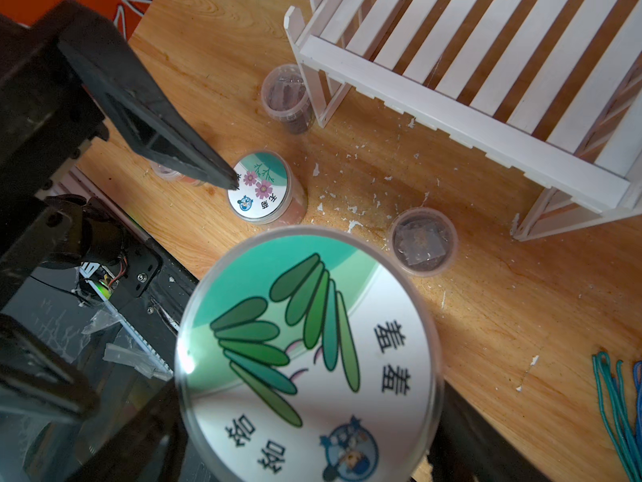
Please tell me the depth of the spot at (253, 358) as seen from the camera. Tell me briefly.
Maybe 7.9 cm.

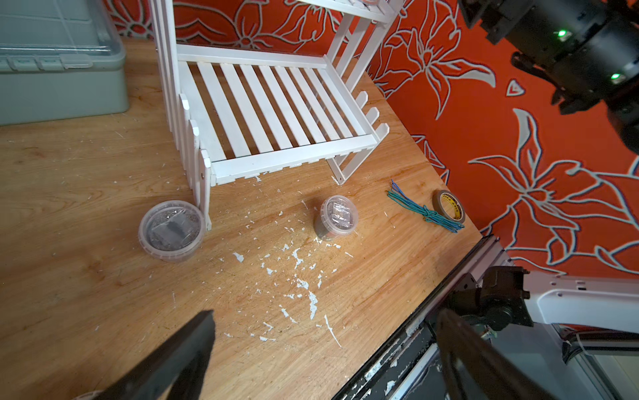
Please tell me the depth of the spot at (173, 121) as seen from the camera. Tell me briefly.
Maybe 35.5 cm.

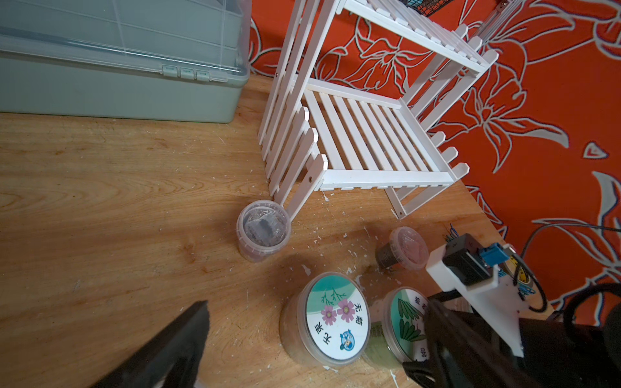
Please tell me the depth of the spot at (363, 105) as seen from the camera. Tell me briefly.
Maybe 42.0 cm.

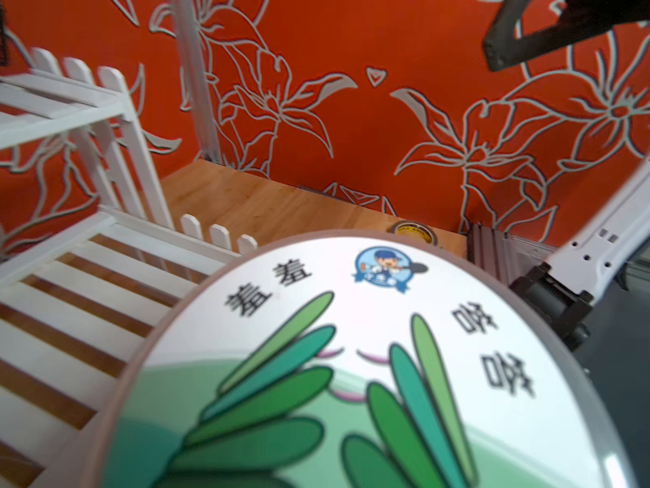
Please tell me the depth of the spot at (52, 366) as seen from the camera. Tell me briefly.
Maybe 23.7 cm.

